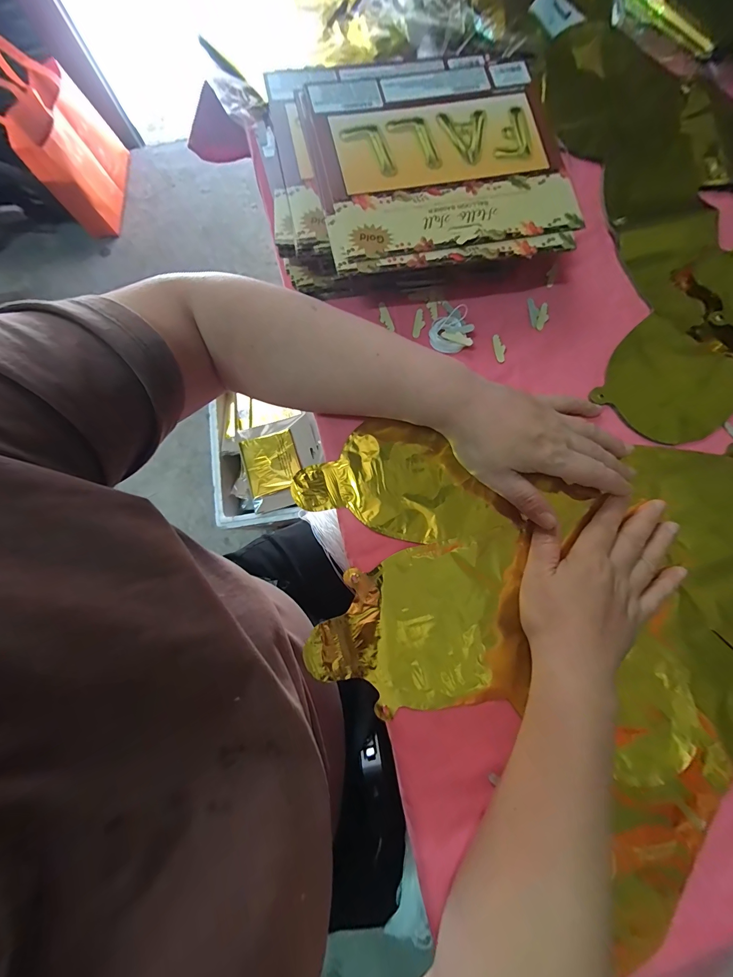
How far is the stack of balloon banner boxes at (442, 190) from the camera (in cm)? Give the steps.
Edge pixels: (266, 174), (567, 176)
Real span: about 26.0 cm
Span in the image = sqrt((567 - 266)^2 + (176 - 174)^2) = 301 px
Focal length: about 340 px
Distance from the camera = focal length * real span / span in the image = 340 * 26.0 / 301 = 29.4 cm
